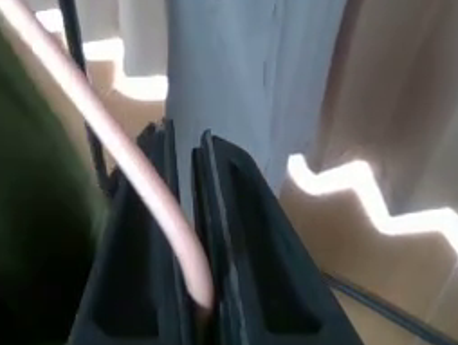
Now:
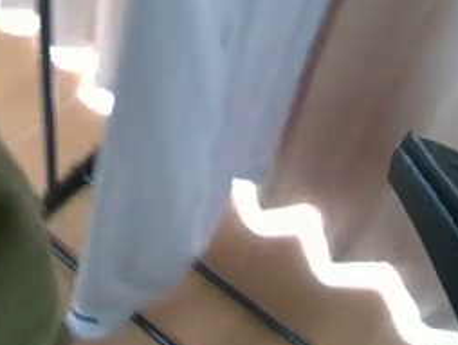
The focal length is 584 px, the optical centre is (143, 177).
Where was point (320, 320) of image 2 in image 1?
[384, 272]
